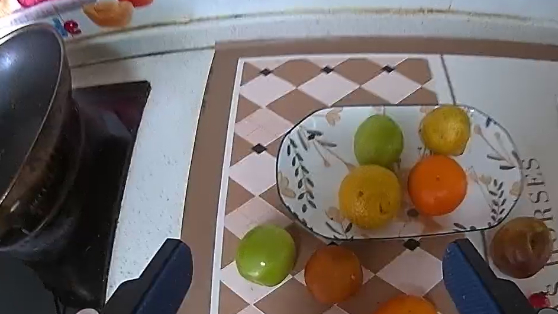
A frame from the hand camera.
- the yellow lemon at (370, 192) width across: 5.8 centimeters
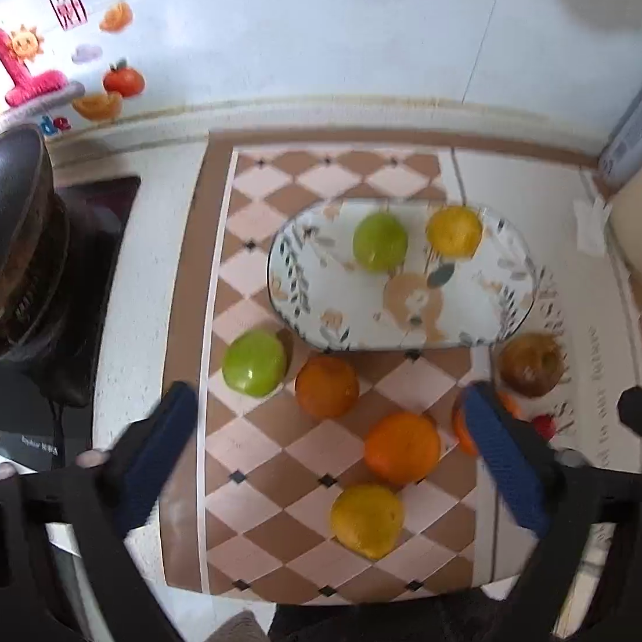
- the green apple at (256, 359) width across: 5.3 centimeters
